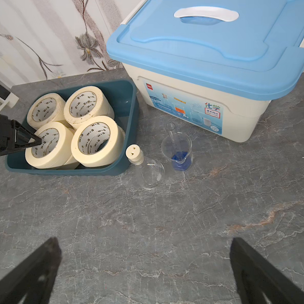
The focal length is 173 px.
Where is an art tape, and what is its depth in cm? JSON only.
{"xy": [103, 158], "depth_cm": 36.7}
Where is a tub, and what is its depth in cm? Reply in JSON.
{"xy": [213, 66], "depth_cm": 24.1}
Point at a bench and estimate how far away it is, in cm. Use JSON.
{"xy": [159, 226], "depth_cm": 34.3}
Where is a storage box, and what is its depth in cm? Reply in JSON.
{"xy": [66, 171], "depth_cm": 39.1}
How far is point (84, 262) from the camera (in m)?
0.356
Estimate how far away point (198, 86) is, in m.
0.283
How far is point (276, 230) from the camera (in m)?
0.286
